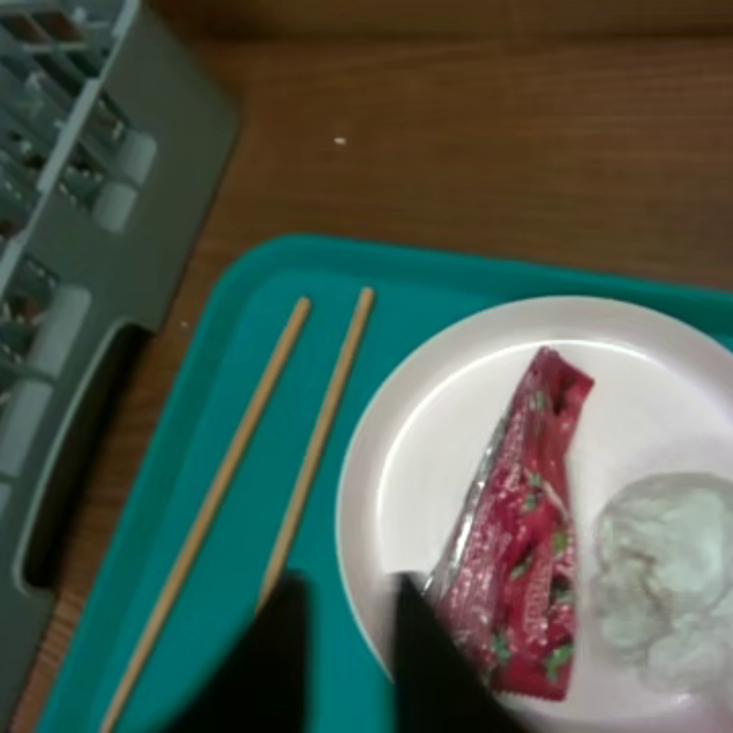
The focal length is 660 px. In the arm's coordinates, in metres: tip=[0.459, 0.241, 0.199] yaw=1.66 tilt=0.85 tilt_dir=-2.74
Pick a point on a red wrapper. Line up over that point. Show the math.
Red wrapper: pixel (499, 589)
Going straight down, the gripper lands at: (498, 615)
Error right in the image ≈ 0.002 m
Error up in the image ≈ 0.010 m
Image right, in the arm's axes = (cos(yaw), sin(yaw)) = (cos(1.66), sin(1.66)) = (-0.089, 0.996)
Image up, in the arm's axes = (-sin(yaw), cos(yaw)) = (-0.996, -0.089)
Move = error right × image right + error up × image up = 0.002 × (-0.089, 0.996) + 0.010 × (-0.996, -0.089) = (-0.010, 0.001) m
New position = tip + move = (0.459, 0.241) + (-0.010, 0.001) = (0.449, 0.242) m
Length of the move = √((-0.010)² + 0.001²) = 0.010 m
Lined up before the move (within 0.02 m)? 0.010 < 0.02, so yes
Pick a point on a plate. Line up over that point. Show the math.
Plate: pixel (685, 414)
Going straight down, the gripper lands at: (498, 615)
Error right in the image ≈ 0.079 m
Error up in the image ≈ 0.077 m
Image right, in the arm's axes = (cos(yaw), sin(yaw)) = (cos(1.66), sin(1.66)) = (-0.089, 0.996)
Image up, in the arm's axes = (-sin(yaw), cos(yaw)) = (-0.996, -0.089)
Move = error right × image right + error up × image up = 0.079 × (-0.089, 0.996) + 0.077 × (-0.996, -0.089) = (-0.084, 0.072) m
New position = tip + move = (0.459, 0.241) + (-0.084, 0.072) = (0.375, 0.313) m
Length of the move = √((-0.084)² + 0.072²) = 0.111 m
Lined up before the move (within 0.02 m)? 0.111 ≥ 0.02, so no
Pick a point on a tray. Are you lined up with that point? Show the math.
Tray: pixel (436, 286)
Going straight down, the gripper lands at: (498, 615)
Error right in the image ≈ -0.022 m
Error up in the image ≈ 0.157 m
Image right, in the arm's axes = (cos(yaw), sin(yaw)) = (cos(1.66), sin(1.66)) = (-0.089, 0.996)
Image up, in the arm's axes = (-sin(yaw), cos(yaw)) = (-0.996, -0.089)
Move = error right × image right + error up × image up = -0.022 × (-0.089, 0.996) + 0.157 × (-0.996, -0.089) = (-0.154, -0.036) m
New position = tip + move = (0.459, 0.241) + (-0.154, -0.036) = (0.305, 0.205) m
Length of the move = √((-0.154)² + (-0.036)²) = 0.158 m
Lined up (within 0.02 m)? 0.158 ≥ 0.02, so no
